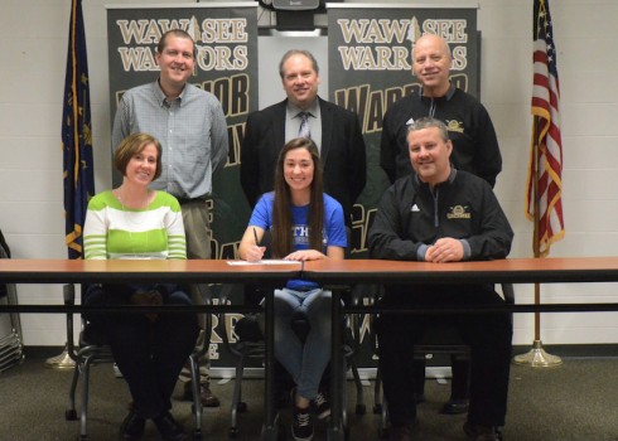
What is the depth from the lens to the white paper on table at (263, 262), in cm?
265.0
